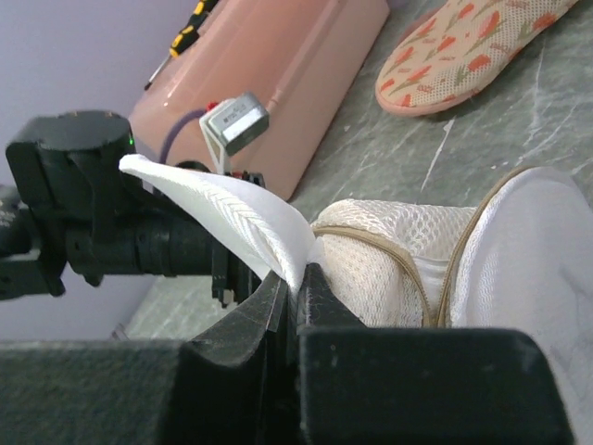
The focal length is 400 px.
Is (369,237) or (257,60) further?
(257,60)

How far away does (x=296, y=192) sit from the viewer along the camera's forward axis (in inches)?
22.90

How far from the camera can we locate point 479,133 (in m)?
0.40

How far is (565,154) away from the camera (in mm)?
318

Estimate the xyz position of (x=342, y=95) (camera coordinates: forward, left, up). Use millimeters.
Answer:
(618, -72, 196)

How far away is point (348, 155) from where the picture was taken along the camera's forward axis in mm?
540

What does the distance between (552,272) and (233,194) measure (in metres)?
0.13

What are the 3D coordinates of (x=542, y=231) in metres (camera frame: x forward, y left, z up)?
(0.165, -0.105, -0.004)

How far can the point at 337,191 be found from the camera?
0.51m

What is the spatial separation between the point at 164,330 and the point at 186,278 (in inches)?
3.53

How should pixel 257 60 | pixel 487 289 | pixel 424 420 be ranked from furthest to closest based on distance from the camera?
pixel 257 60, pixel 487 289, pixel 424 420

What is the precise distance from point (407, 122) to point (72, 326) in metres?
0.66

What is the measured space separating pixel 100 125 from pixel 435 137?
1.091 feet

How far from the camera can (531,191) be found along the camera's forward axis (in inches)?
6.71

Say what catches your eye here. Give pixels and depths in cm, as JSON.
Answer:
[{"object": "round flat lid", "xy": [555, 278], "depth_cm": 16.0}]

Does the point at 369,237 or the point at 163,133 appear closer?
the point at 369,237

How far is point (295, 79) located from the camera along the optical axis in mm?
542

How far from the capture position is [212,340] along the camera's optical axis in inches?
3.02
